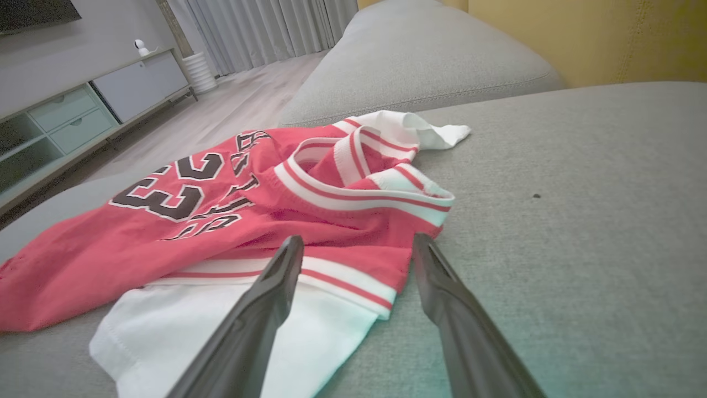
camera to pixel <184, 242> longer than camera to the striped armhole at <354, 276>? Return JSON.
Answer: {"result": true}
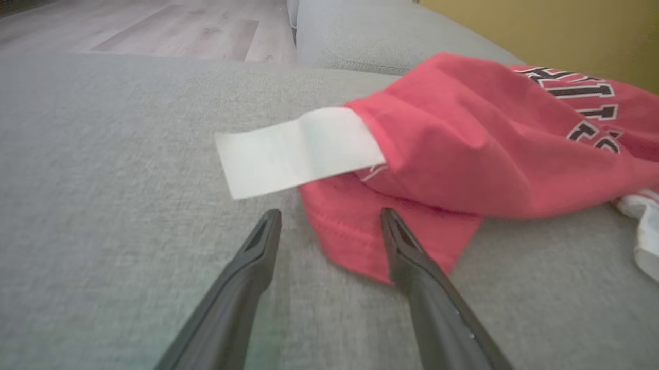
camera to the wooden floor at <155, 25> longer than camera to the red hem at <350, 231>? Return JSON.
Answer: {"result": true}
